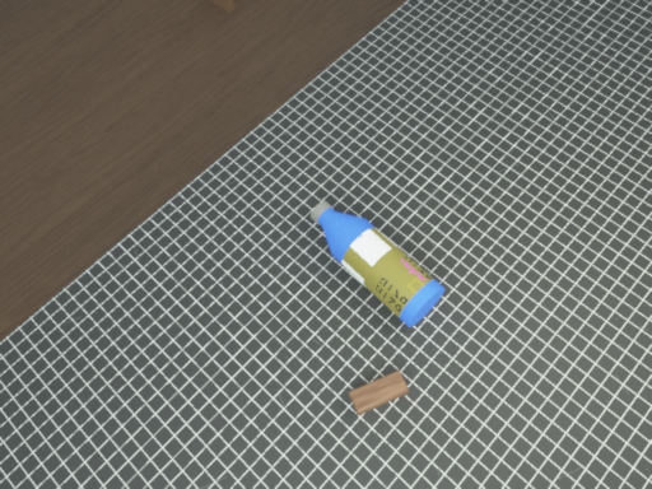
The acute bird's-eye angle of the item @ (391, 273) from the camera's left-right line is 47°.
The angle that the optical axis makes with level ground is 63°.
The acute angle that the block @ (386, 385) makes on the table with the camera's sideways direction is 22°.
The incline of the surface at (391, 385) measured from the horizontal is 0°.
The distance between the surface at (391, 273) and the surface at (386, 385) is 130 mm.
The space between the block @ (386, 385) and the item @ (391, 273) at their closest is 52 mm.
